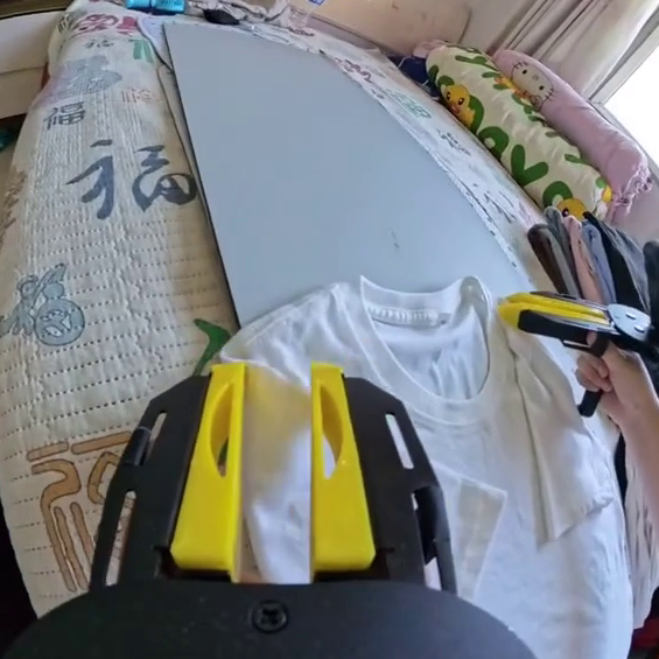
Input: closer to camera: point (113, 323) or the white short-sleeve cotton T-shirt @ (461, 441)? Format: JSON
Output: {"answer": "point (113, 323)"}
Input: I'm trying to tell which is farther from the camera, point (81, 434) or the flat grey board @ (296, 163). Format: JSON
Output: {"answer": "flat grey board @ (296, 163)"}
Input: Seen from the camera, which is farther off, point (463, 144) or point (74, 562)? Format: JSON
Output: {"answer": "point (463, 144)"}
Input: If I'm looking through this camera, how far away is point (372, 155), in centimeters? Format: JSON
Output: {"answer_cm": 46.8}
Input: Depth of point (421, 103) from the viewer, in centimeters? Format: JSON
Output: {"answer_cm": 102.2}
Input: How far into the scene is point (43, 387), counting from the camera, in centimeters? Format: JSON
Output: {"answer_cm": 14.8}
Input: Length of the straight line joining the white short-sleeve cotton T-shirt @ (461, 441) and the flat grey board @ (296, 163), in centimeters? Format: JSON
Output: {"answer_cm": 33.2}
